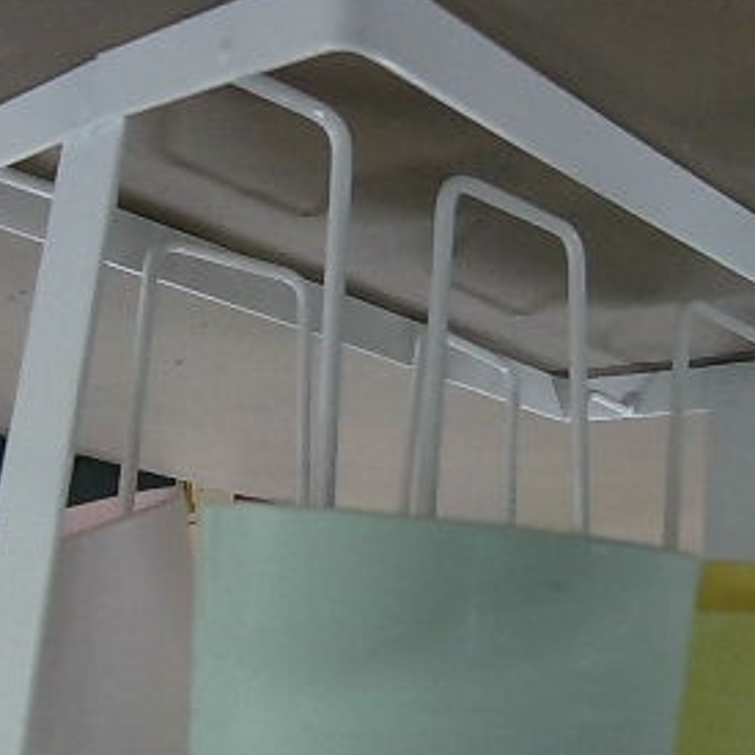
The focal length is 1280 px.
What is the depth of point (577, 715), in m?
0.158
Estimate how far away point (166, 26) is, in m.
0.213
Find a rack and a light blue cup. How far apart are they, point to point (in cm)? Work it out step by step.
Rack: pixel (358, 9), depth ~ 18.3 cm
Light blue cup: pixel (437, 701), depth ~ 15.3 cm
Difference across the image ~ 9.0 cm
Depth difference = 18.3 - 15.3 = 3.0 cm
Total distance = sqrt(difference across the image**2 + depth difference**2) = sqrt(9.0**2 + 3.0**2) = 9.5 cm
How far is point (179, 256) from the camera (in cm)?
31.2
